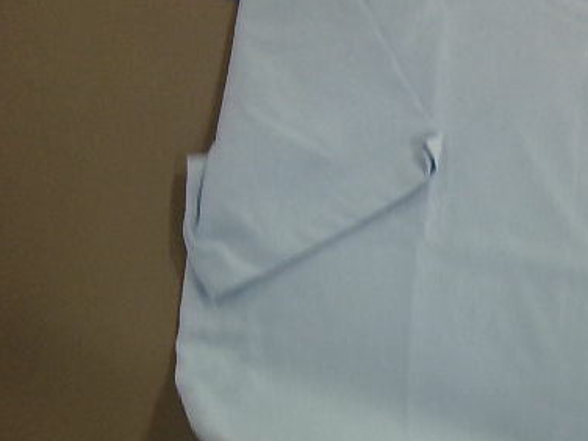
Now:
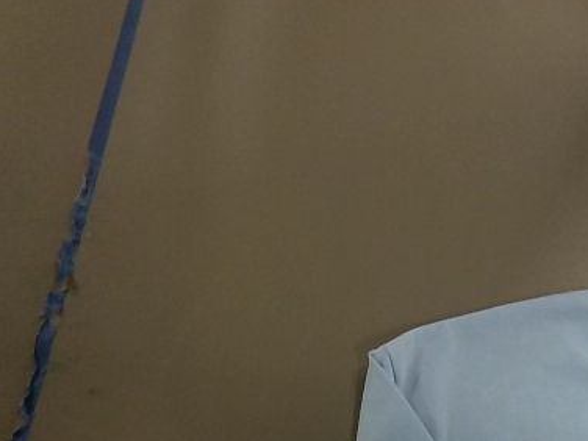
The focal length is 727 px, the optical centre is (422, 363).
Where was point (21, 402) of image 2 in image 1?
out of view
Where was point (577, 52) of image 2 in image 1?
out of view
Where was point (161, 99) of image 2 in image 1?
out of view
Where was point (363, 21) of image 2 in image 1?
out of view
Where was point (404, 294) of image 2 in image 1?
out of view
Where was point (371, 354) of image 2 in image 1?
out of view
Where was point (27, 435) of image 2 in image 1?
out of view
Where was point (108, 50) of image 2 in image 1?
out of view
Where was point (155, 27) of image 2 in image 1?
out of view
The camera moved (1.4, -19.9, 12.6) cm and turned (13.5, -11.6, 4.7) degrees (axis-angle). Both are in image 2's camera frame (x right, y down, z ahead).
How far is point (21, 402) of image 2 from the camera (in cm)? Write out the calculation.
Match in image 1: out of view, so can't triangulate
Depth by eye ≈ 37.7 cm
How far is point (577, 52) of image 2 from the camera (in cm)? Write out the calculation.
Match in image 1: out of view, so can't triangulate
Depth by eye ≈ 50.1 cm
